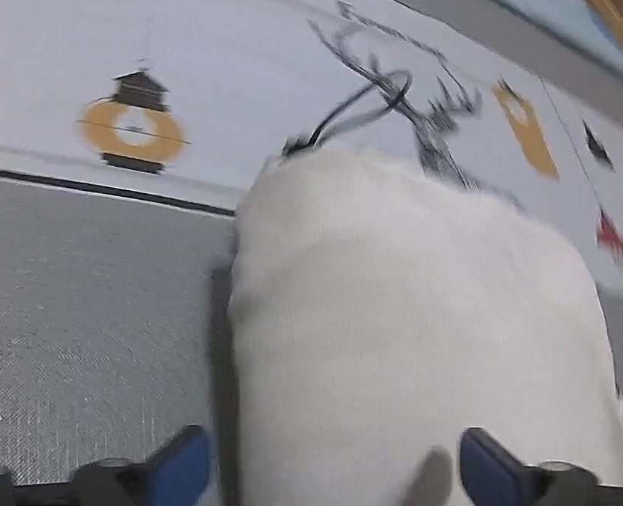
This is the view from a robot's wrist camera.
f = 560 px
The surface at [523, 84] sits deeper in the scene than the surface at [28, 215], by 0.36 m.
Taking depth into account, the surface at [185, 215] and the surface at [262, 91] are 0.12 m apart.
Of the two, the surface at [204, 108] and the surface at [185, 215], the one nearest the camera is the surface at [185, 215].
